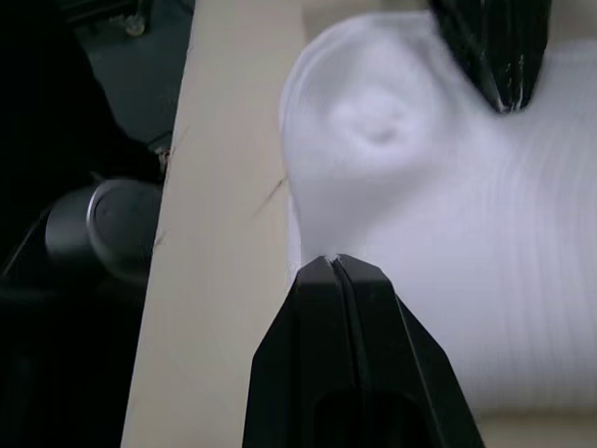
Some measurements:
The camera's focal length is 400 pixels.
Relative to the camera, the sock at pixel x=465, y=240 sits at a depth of 0.097 m.
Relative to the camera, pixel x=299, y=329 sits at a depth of 0.060 m.
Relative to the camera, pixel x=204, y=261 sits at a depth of 0.128 m.
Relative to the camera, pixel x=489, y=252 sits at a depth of 0.094 m.
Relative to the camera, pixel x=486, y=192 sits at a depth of 0.103 m.
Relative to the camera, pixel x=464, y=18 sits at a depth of 0.113 m.
